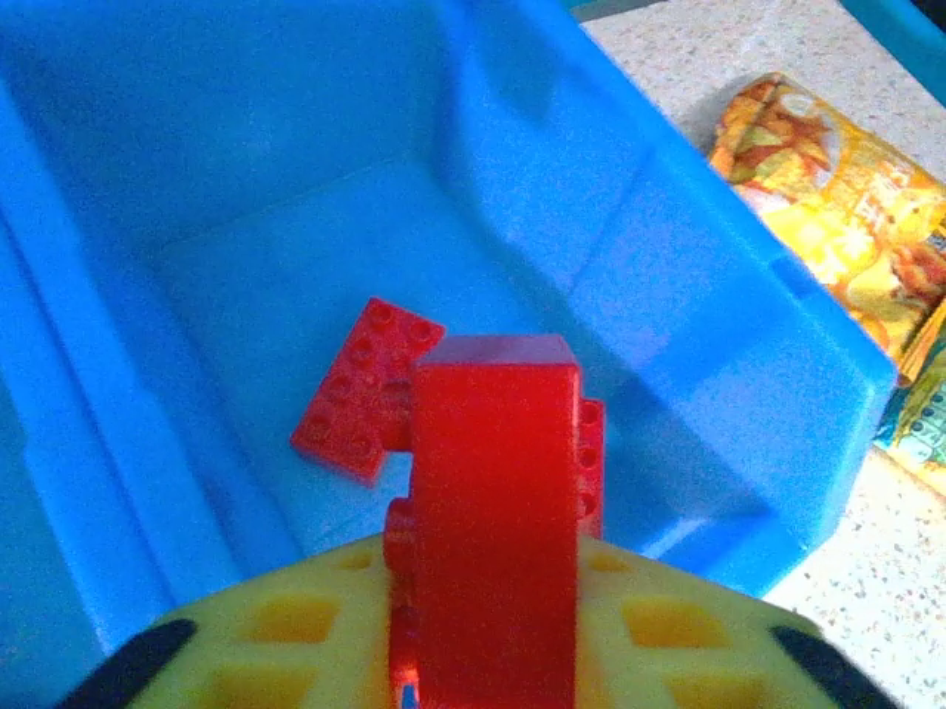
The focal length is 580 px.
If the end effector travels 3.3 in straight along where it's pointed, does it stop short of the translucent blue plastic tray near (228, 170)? yes
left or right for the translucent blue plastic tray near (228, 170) Left for the translucent blue plastic tray near (228, 170).
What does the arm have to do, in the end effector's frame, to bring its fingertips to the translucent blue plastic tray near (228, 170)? It's 3.8 in to the left, 1.4 in up and 6.0 in forward in the gripper's frame.
